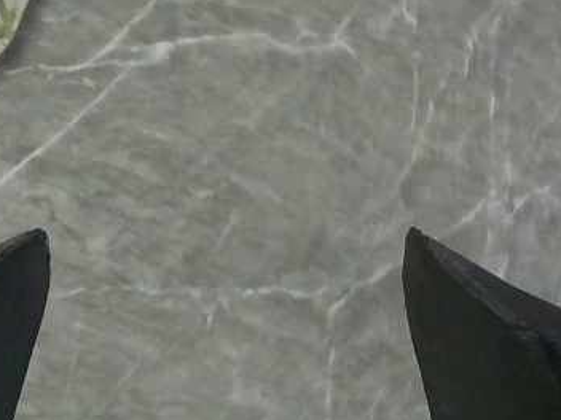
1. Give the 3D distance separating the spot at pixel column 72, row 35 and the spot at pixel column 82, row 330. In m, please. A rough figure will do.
0.19
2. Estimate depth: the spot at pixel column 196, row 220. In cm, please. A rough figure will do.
42
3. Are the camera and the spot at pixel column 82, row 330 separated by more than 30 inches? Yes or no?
no
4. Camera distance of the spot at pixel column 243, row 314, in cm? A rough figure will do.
42
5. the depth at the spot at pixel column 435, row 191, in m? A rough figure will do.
0.49
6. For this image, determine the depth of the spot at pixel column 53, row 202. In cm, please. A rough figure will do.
39
